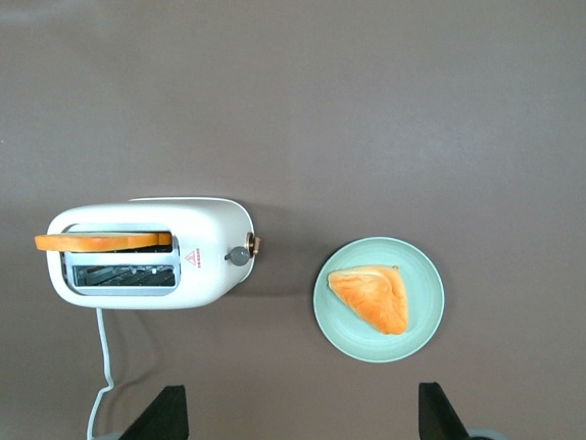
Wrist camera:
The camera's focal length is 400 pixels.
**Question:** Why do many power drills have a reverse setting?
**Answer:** It lets the drill turn the other way to remove screws or back out a stuck bit.

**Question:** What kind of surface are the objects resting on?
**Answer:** A plain, smooth grey-brown surface

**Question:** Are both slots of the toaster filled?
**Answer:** No, one slot holds a slice and the other is empty.

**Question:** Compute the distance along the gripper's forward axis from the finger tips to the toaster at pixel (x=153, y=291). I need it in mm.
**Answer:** About 323 mm.

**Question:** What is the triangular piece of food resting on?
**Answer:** A light green plate

